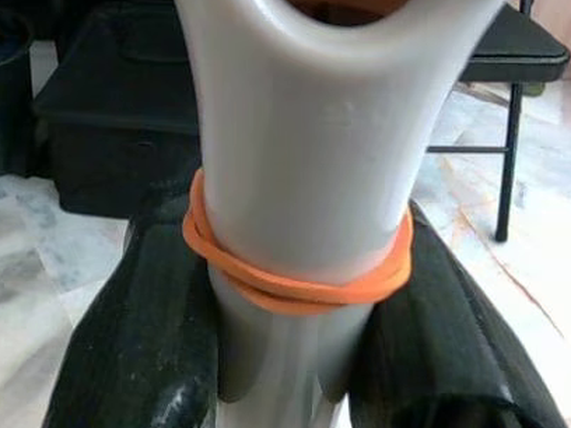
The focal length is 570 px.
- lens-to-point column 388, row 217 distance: 6.2 cm
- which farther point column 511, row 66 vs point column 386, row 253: point column 511, row 66
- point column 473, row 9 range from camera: 6.9 cm
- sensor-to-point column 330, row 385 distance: 7.9 cm
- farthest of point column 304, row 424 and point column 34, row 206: point column 34, row 206
